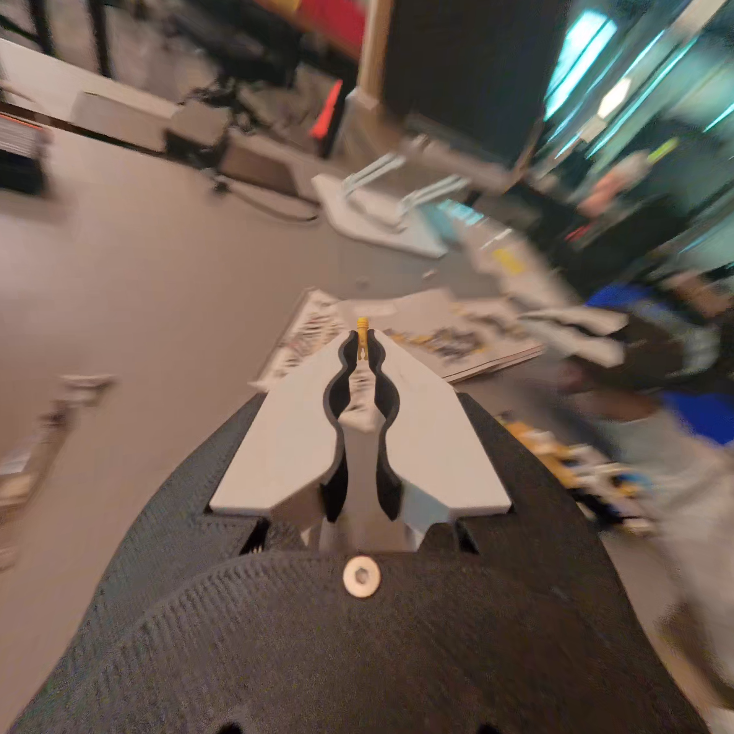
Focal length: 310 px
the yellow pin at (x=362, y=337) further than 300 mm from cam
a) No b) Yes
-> a
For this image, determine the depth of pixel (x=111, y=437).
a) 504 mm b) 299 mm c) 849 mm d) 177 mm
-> d
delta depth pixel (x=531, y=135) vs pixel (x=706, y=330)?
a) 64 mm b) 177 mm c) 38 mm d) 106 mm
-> b
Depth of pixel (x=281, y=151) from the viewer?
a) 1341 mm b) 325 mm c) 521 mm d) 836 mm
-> c
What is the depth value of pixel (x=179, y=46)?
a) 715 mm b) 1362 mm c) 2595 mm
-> c
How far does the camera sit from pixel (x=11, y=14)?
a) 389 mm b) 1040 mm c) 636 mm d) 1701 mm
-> d
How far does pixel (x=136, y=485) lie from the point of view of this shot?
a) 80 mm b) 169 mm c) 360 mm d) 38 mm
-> b
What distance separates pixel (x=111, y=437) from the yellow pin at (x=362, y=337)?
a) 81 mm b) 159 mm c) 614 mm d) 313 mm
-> b
